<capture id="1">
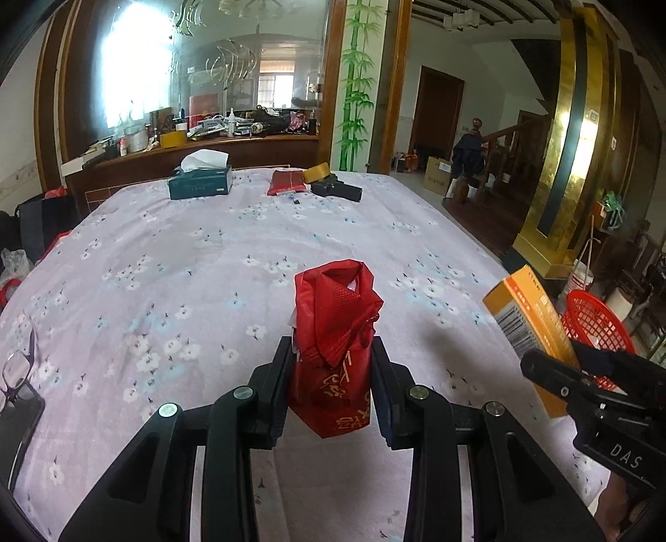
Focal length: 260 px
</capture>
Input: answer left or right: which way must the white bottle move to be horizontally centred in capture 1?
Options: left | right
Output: right
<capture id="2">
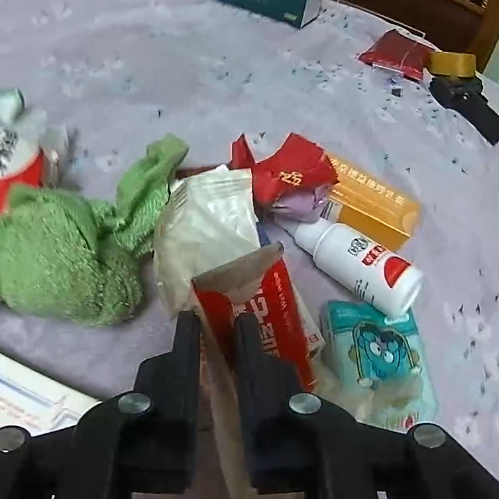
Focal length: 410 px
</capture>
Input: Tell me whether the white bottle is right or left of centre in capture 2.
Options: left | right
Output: right
